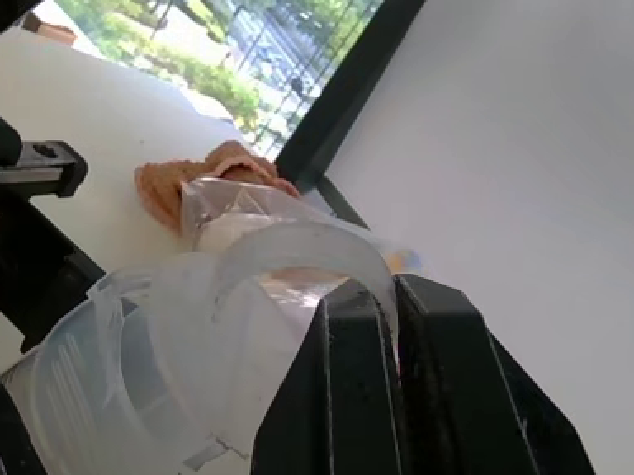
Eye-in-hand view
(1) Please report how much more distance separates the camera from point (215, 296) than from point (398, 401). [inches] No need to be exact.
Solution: Approximately 2in.
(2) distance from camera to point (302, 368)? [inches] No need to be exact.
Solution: It's about 3in away.
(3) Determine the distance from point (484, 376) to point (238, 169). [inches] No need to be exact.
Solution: Somewhere around 18in.
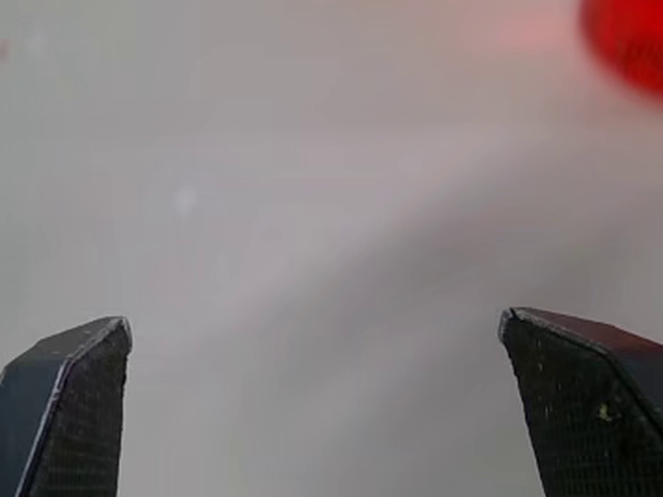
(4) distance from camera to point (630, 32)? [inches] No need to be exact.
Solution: It's about 8in away.
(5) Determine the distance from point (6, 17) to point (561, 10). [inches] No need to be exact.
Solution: Somewhere around 7in.
